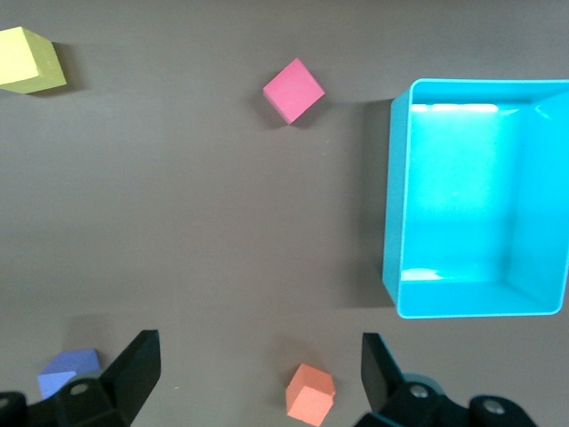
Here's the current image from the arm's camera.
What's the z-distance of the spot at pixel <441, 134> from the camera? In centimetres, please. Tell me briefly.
Roughly 53.4 cm.
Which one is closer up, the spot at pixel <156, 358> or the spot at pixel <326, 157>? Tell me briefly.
The spot at pixel <156, 358>, it seems.
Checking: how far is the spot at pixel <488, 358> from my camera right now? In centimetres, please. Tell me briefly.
Looks like 61.8 cm.
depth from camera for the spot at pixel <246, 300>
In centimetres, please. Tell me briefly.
Around 57.7 cm.
